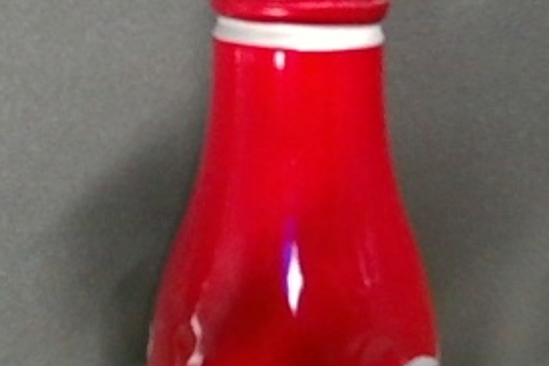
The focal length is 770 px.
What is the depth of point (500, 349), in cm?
16.8
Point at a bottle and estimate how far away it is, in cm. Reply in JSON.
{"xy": [293, 339], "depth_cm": 12.0}
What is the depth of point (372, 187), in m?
0.13
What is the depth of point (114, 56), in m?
0.14
